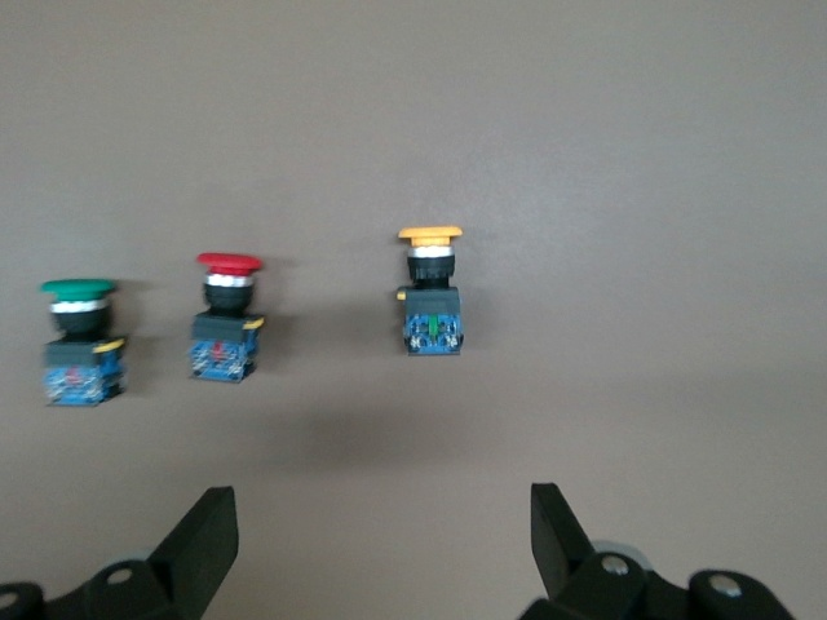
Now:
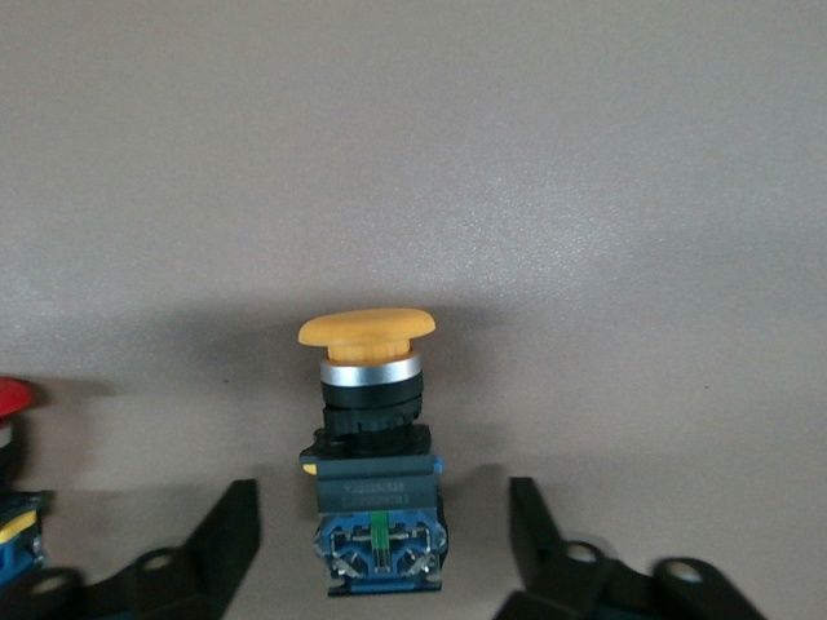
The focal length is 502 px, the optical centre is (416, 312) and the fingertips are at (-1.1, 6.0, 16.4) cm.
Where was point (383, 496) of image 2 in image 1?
[436, 308]
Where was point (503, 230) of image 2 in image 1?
[497, 191]
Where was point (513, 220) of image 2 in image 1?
[503, 186]
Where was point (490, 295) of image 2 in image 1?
[489, 223]
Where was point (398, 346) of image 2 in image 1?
[445, 240]
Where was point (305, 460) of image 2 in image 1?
[399, 291]
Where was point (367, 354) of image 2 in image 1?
[431, 242]
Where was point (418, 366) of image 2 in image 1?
[453, 250]
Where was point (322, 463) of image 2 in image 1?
[408, 292]
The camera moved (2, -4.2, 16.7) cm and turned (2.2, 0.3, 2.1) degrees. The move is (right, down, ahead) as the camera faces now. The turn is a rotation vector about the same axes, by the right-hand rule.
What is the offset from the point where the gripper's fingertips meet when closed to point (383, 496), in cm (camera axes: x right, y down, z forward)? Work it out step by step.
In image 1: (436, 308)
Lens distortion: small
With the camera's turn undone = (436, 308) rotated by (-2.2, -0.3, -2.1) degrees = (434, 327)
Disparity in y = 327 − 496 = -169 px
Pixels from centre = 327 − 312 = 15 px
Depth = (focal length × move down − pixels from centre × move ahead) / disparity = (502 × (-4.2) − 15 × 16.7) / (-169) = (-2108.4 − 250.5) / (-169) = -2358.9 / (-169) = 14.0 cm
Right of the camera = (x − centre x) × depth / focal length = (383 − 416) × 14.0 / 502 = -0.9 cm
Down from the camera = (y − centre y) × depth / focal length = (496 − 312) × 14.0 / 502 = 5.1 cm
Offset = (right, down, depth) − fingertips = (-0.9, 5.1, 14.0) − (-1.1, 6.0, 16.4) = (0.2, -0.9, -2.4) cm
Between the fingers? maybe
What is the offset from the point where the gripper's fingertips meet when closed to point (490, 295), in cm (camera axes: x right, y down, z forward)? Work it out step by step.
In image 1: (489, 223)
Lens distortion: small
With the camera's turn undone = (489, 223) rotated by (-2.2, -0.3, -2.1) degrees = (483, 240)
Disparity in y = 240 − 295 = -55 px
Pixels from centre = 240 − 312 = -72 px
Depth = (focal length × move down − pixels from centre × move ahead) / disparity = (502 × (-4.2) − (-72) × 16.7) / (-55) = (-2108.4 − (-1202.4)) / (-55) = -906 / (-55) = 16.5 cm
Right of the camera = (x − centre x) × depth / focal length = (490 − 416) × 16.5 / 502 = 2.4 cm
Down from the camera = (y − centre y) × depth / focal length = (295 − 312) × 16.5 / 502 = -0.6 cm
Offset = (right, down, depth) − fingertips = (2.4, -0.6, 16.5) − (-1.1, 6.0, 16.4) = (3.5, -6.6, 0.1) cm
Between the fingers? no
